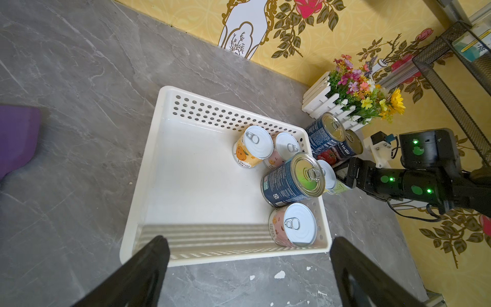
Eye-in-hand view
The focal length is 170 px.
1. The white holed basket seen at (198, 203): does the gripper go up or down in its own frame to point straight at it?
down
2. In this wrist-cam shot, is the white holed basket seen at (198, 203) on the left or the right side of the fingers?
left
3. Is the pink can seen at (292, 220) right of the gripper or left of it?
right
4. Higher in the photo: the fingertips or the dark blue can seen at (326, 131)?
the dark blue can seen at (326, 131)
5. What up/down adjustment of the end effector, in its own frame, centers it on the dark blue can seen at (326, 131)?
down: 72 mm
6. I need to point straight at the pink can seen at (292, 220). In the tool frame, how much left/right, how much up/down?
right: 88 mm, down: 176 mm
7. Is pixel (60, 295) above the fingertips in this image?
no
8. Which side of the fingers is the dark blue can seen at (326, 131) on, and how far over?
right: 203 mm
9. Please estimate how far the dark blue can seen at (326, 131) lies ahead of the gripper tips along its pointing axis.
approx. 344 mm
